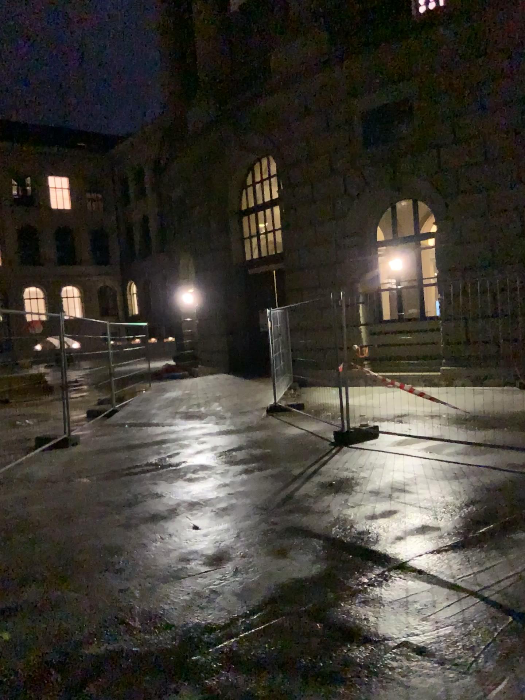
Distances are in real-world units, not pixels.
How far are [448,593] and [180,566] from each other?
166 centimetres

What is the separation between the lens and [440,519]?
14.4 feet

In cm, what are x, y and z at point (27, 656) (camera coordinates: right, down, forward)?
(-112, 151, 281)

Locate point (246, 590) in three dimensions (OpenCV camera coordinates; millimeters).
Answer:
(-88, 1441, 3385)

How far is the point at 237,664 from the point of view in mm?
2668

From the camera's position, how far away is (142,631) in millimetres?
2982

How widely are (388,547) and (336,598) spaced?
836 mm

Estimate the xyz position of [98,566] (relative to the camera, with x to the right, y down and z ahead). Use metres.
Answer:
(-1.08, 1.48, 3.87)

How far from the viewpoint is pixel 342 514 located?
4.66 meters

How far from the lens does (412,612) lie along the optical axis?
9.92 ft

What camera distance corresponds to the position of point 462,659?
260cm

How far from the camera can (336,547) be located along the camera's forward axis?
13.1 feet

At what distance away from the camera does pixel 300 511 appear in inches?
188

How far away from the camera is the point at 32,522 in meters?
4.89
